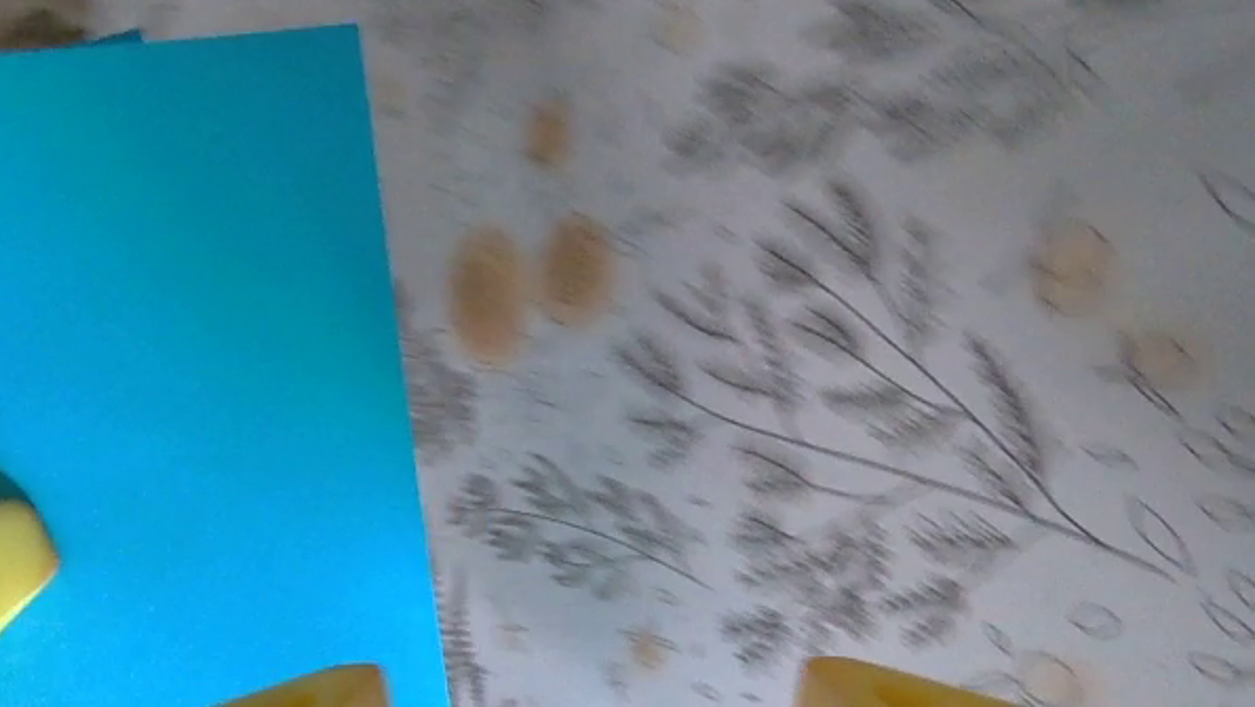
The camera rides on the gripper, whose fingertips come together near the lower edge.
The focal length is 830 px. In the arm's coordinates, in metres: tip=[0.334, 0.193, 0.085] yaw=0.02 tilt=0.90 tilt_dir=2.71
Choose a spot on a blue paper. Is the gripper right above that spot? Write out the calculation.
Blue paper: at (150, 323)
Where the gripper would land: (936, 549)
Offset right in the picture ~ -0.092 m
Offset up in the picture ~ 0.043 m
Picture right, in the arm's axes = (cos(yaw), sin(yaw)) = (cos(0.02), sin(0.02)) = (1.000, 0.020)
Picture up, in the arm's axes = (-sin(yaw), cos(yaw)) = (-0.020, 1.000)
Move = offset right * picture right + offset up * picture up = -0.092 * (1.000, 0.020) + 0.043 * (-0.020, 1.000) = (-0.093, 0.041) m
New position = tip + move = (0.334, 0.193) + (-0.093, 0.041) = (0.241, 0.234) m
Length of the move = sqrt((-0.093)**2 + 0.041**2) = 0.102 m
Lined up (within 0.02 m)? 0.102 >= 0.02, so no
